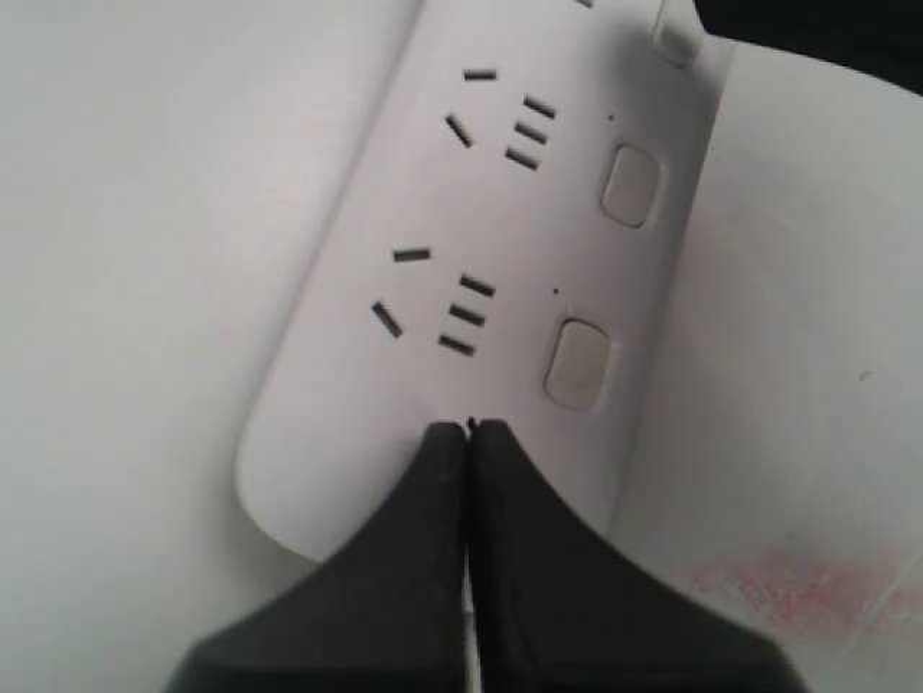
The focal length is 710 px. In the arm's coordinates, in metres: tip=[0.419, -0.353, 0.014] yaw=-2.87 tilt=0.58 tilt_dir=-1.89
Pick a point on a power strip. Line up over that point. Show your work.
Power strip: at (488, 282)
Spot straight below the gripper: (406, 479)
Offset right in the image ~ 0.012 m
Offset up in the image ~ 0.041 m
Image right, in the arm's axes = (cos(yaw), sin(yaw)) = (cos(-2.87), sin(-2.87)) = (-0.963, -0.268)
Image up, in the arm's axes = (-sin(yaw), cos(yaw)) = (0.268, -0.963)
Move = offset right * image right + offset up * image up = 0.012 * (-0.963, -0.268) + 0.041 * (0.268, -0.963) = (-0.001, -0.043) m
Goal = tip + move = (0.419, -0.353) + (-0.001, -0.043) = (0.418, -0.396) m
Distance to move = sqrt((-0.001)**2 + (-0.043)**2) = 0.043 m
Lined up to begin with (within 0.02 m)? 0.043 >= 0.02, so no
